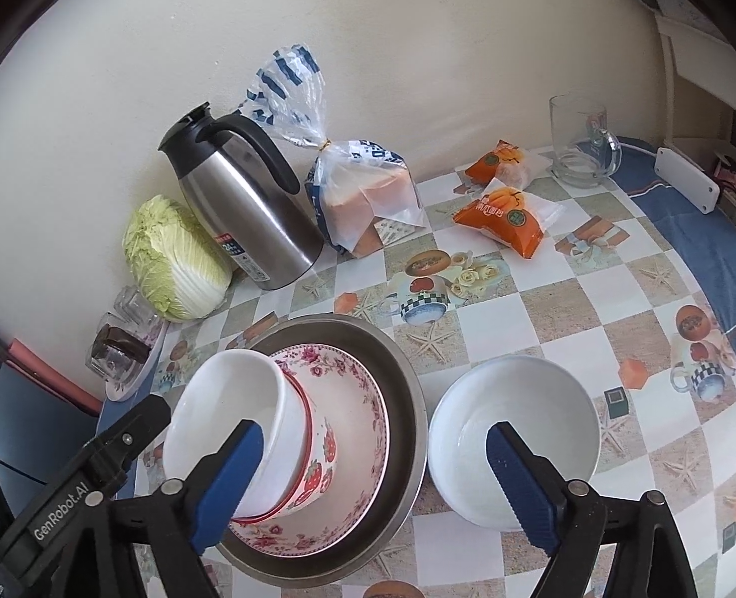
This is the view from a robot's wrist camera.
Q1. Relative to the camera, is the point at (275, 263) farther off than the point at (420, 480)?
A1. Yes.

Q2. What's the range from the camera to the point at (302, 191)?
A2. About 0.429 metres.

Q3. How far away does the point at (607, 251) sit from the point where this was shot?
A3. About 0.257 metres.

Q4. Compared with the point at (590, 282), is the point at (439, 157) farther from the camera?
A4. Yes.

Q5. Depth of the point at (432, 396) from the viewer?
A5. About 0.249 metres.

